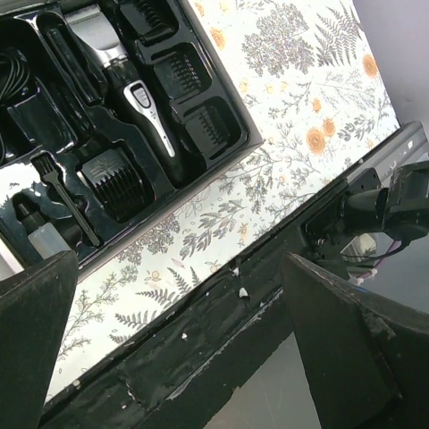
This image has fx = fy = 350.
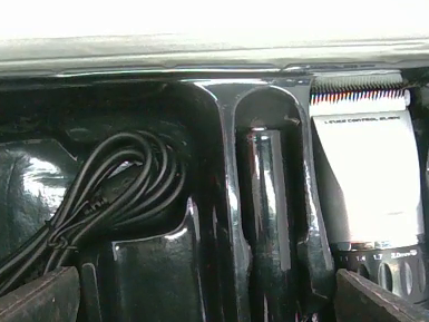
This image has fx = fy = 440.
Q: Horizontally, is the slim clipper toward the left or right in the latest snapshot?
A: right
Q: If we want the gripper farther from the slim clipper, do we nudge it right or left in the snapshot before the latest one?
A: right
